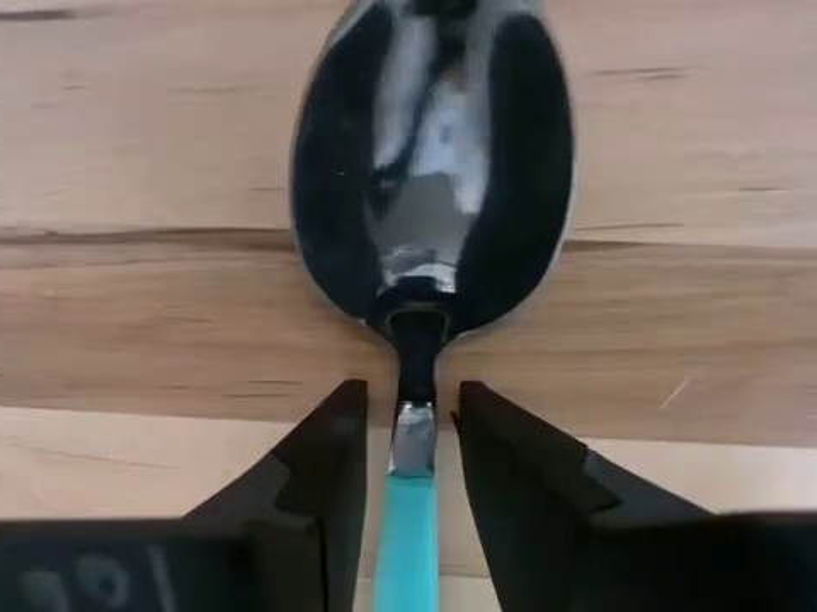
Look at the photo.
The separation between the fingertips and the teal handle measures 3.1 centimetres.
